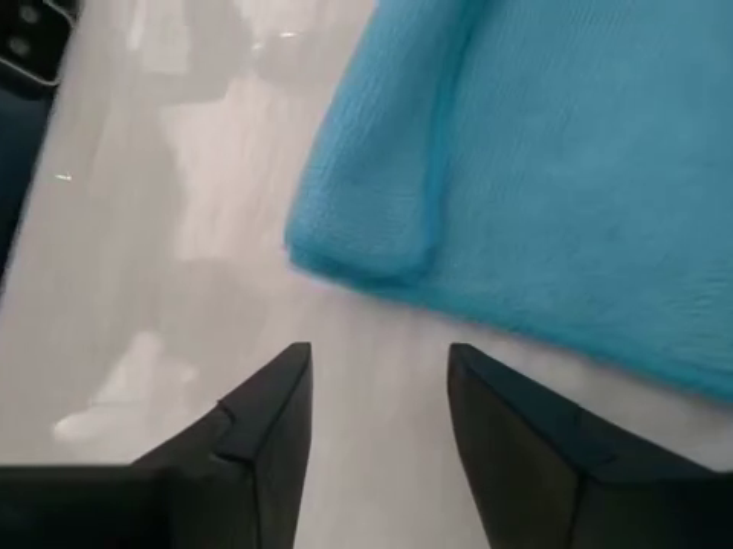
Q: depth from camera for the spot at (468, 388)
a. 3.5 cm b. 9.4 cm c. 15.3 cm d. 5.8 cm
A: b
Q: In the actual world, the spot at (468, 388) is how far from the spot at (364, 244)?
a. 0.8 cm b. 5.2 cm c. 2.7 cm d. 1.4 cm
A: b
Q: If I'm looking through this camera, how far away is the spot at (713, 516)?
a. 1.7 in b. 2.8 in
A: a
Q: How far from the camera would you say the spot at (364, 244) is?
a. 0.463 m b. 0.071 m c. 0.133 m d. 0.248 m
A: c
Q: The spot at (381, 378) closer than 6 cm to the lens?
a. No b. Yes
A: a
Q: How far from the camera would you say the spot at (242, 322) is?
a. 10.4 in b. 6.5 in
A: b
